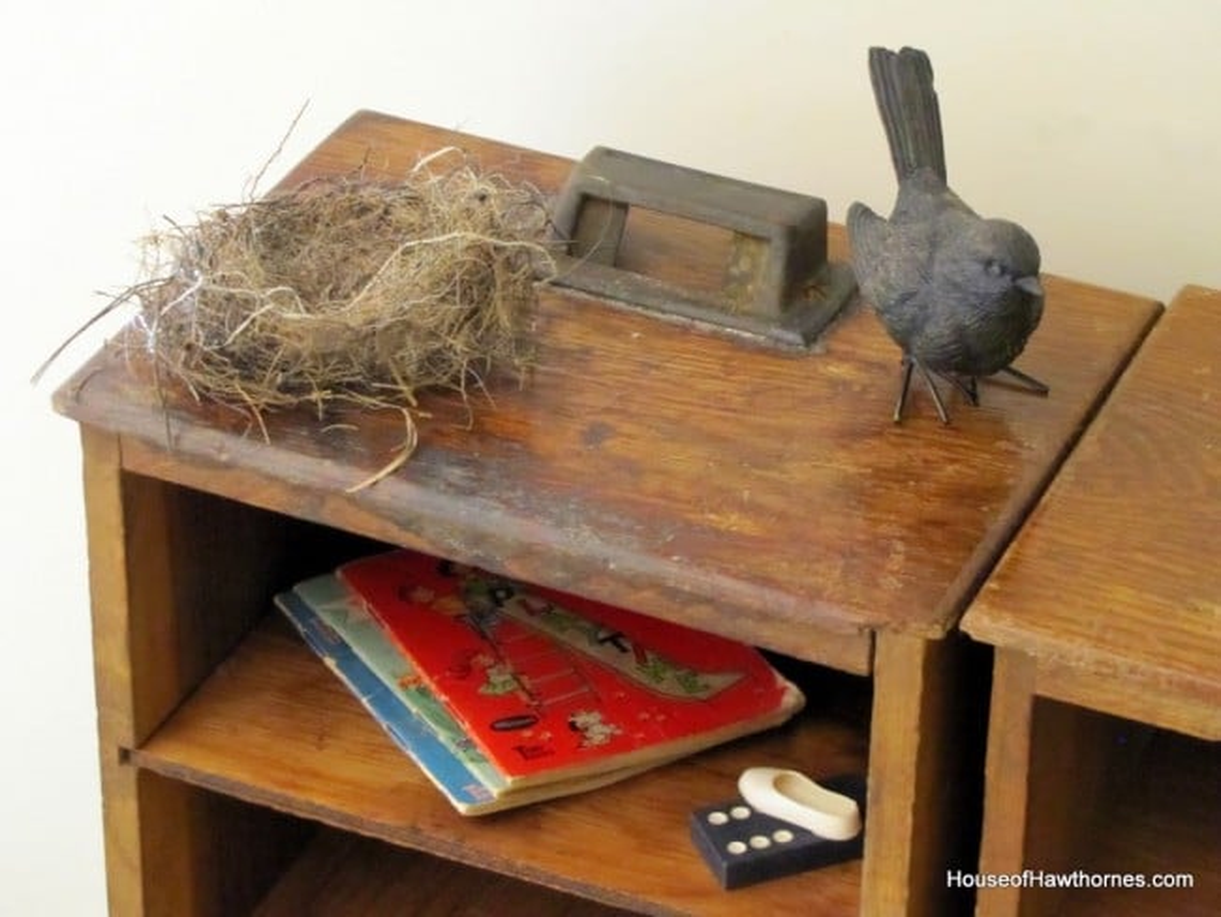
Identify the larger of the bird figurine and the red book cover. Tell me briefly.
The red book cover comes out bigger.
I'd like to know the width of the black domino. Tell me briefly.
About 2.0 centimeters, judging by the image.
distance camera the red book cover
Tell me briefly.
Maybe 120.9 centimeters.
